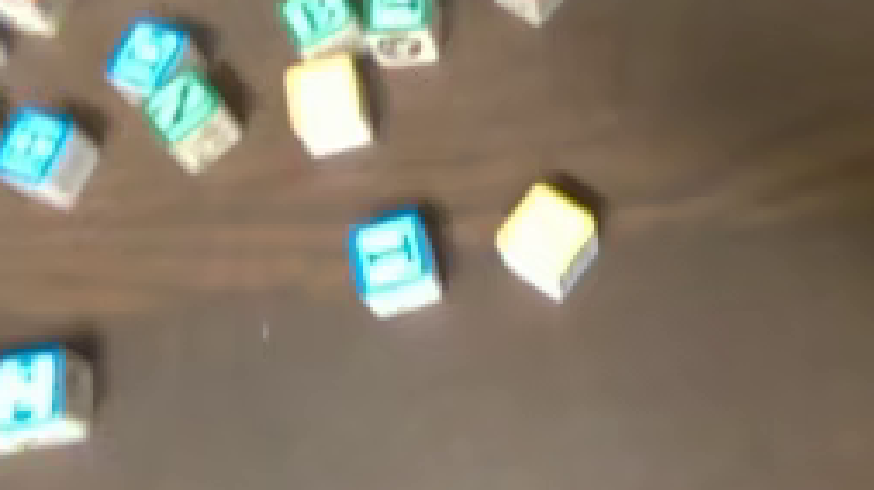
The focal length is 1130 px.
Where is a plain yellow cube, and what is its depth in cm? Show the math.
Location: (326, 115)
Edges: (316, 61), (337, 152)
Size in pixels = √((337 − 316)² + (152 − 61)²) = 93 px
Actual size ≈ 4.2 cm
Depth = focal length × actual size / size in pixels = 1130 × 4.2 / 93 = 51.0 cm
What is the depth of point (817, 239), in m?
0.471
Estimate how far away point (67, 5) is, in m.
0.572
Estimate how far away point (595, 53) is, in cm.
52.3
